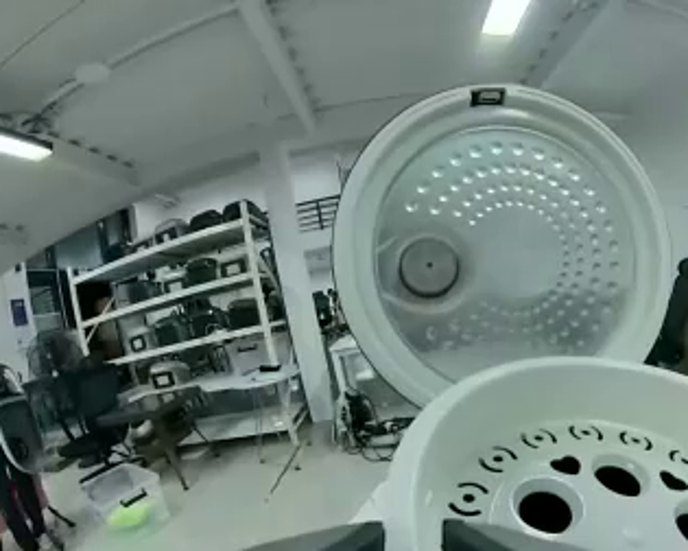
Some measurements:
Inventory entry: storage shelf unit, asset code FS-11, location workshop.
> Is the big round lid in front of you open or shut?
The lid is open.
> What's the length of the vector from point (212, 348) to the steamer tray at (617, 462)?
Close to 3.32 metres.
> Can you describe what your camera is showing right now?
I see a white appliance with a dimpled round inner lid and a white tray with holes in front of me, in a workshop with shelves of equipment behind.
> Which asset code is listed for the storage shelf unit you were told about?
The listed asset code is FS-11.
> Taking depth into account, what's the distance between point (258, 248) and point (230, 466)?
Just about 1.82 metres.
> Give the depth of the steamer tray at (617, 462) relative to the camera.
0.11 metres or so.
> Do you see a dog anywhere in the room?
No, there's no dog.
